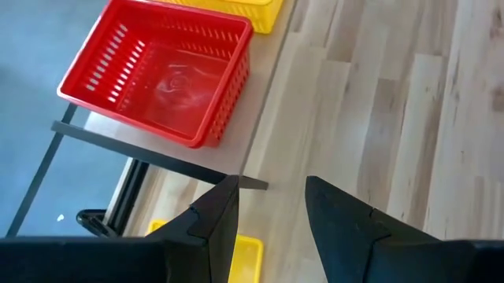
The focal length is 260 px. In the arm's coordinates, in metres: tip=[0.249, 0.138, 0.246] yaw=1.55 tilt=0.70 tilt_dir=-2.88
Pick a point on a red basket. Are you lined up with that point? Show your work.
Red basket: at (158, 73)
Where the gripper would land if it went straight down: (306, 215)
Offset right in the image ≈ -0.144 m
Offset up in the image ≈ 0.148 m
Image right, in the arm's axes = (cos(yaw), sin(yaw)) = (cos(1.55), sin(1.55)) = (0.021, 1.000)
Image up, in the arm's axes = (-sin(yaw), cos(yaw)) = (-1.000, 0.021)
Move = offset right * image right + offset up * image up = -0.144 * (0.021, 1.000) + 0.148 * (-1.000, 0.021) = (-0.151, -0.141) m
New position = tip + move = (0.249, 0.138) + (-0.151, -0.141) = (0.098, -0.003) m
Distance to move = sqrt((-0.151)^2 + (-0.141)^2) = 0.207 m
Lined up (within 0.02 m)? 0.207 >= 0.02, so no
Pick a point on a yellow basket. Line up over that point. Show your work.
Yellow basket: at (263, 16)
Where the gripper would land if it went straight down: (306, 215)
Offset right in the image ≈ -0.021 m
Offset up in the image ≈ 0.184 m
Image right, in the arm's axes = (cos(yaw), sin(yaw)) = (cos(1.55), sin(1.55)) = (0.021, 1.000)
Image up, in the arm's axes = (-sin(yaw), cos(yaw)) = (-1.000, 0.021)
Move = offset right * image right + offset up * image up = -0.021 * (0.021, 1.000) + 0.184 * (-1.000, 0.021) = (-0.184, -0.017) m
New position = tip + move = (0.249, 0.138) + (-0.184, -0.017) = (0.065, 0.121) m
Distance to move = sqrt((-0.184)^2 + (-0.017)^2) = 0.185 m
Lined up before the move (within 0.02 m)? 0.185 >= 0.02, so no
